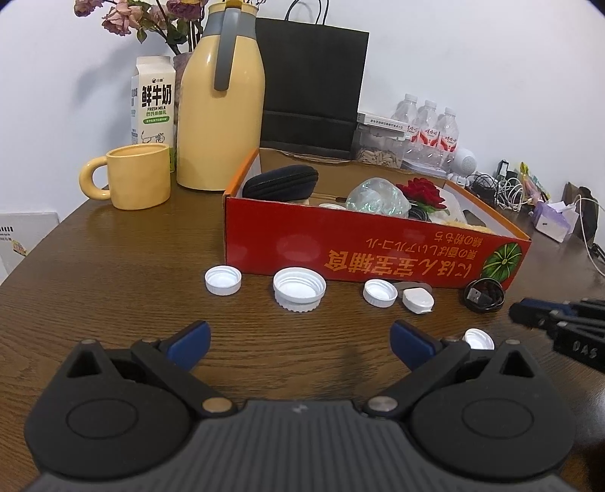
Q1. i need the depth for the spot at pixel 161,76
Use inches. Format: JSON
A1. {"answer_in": 15.1}

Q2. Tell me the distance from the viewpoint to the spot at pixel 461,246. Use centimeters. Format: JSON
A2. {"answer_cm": 23.8}

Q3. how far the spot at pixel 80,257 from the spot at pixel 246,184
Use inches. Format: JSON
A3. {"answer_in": 7.6}

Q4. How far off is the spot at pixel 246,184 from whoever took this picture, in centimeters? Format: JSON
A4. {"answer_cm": 25.5}

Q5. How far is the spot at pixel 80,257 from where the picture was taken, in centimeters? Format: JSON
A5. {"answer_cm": 22.7}

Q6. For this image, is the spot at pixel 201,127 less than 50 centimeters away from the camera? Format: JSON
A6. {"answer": true}

